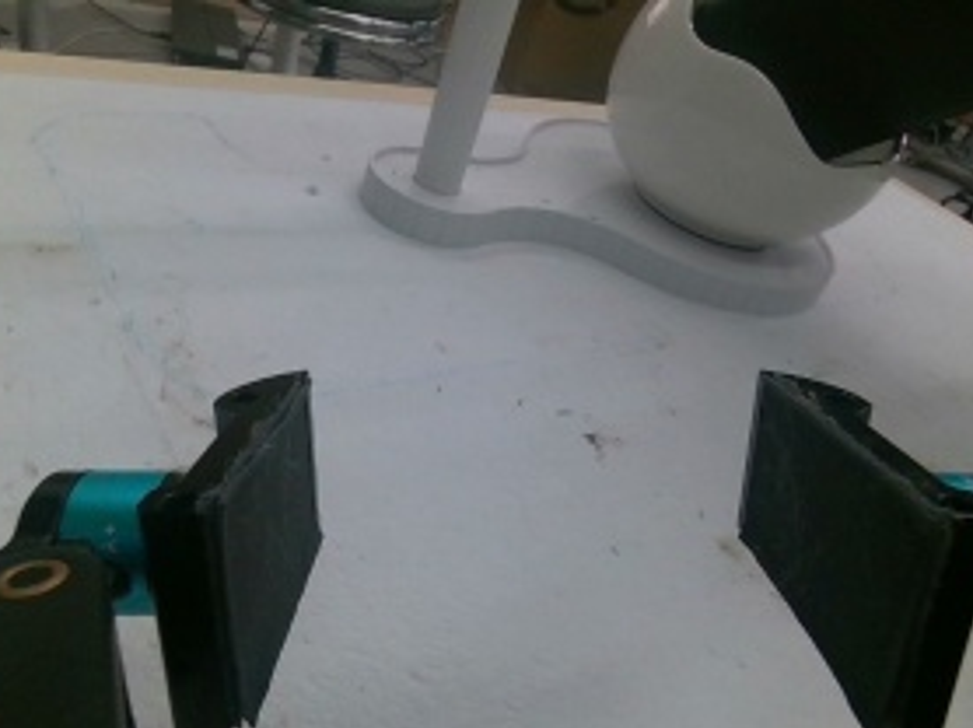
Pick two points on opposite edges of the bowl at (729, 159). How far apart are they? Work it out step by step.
Physical size ~ 12.0 cm
Opposite edges: (616, 63), (838, 222)
Apparent size = sqrt((838 - 616)**2 + (222 - 63)**2) = 273 px
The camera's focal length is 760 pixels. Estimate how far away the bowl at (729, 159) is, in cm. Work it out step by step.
Distance from the camera = focal length * physical size / apparent size = 760 * 12.0 / 273 = 33.4 cm
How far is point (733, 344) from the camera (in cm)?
31.6
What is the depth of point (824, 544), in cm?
9.0
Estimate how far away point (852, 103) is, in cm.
28.7
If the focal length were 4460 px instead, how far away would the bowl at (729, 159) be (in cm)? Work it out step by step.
Distance from the camera = focal length * physical size / apparent size = 4460 * 12.0 / 273 = 196.0 cm
